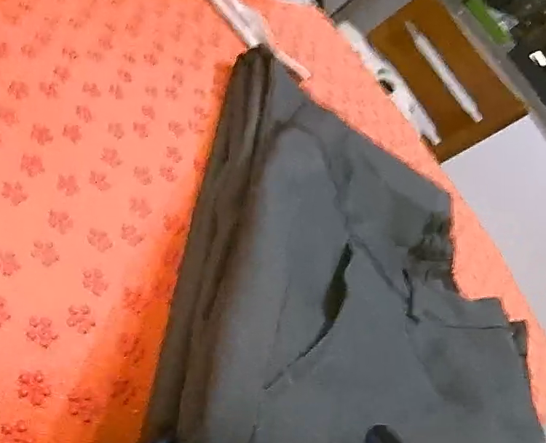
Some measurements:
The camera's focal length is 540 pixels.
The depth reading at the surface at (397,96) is 113.6 centimetres.
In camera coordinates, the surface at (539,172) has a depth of 180.0 centimetres.
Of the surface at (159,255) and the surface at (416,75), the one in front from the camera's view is the surface at (159,255).
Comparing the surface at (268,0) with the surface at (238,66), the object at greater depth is the surface at (268,0).
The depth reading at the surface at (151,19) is 36.9 centimetres.
